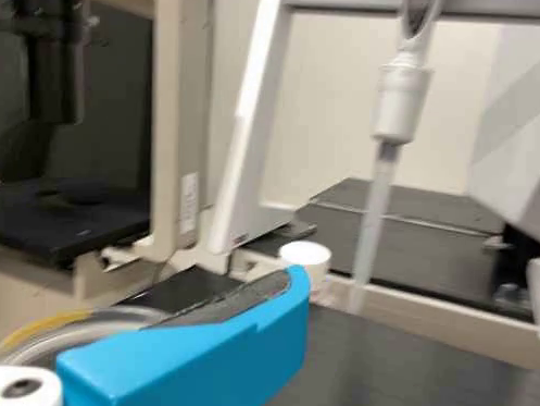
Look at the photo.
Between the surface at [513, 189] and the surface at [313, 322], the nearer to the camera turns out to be the surface at [313, 322].
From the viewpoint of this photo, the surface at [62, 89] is 45.8 centimeters away.
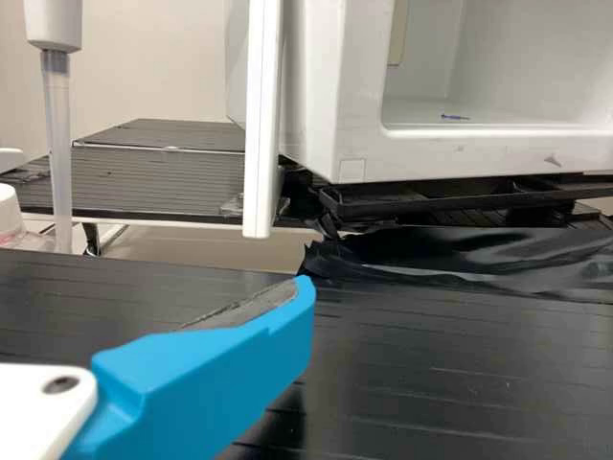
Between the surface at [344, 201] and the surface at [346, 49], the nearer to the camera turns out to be the surface at [346, 49].
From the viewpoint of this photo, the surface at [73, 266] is 27.7 centimeters away.
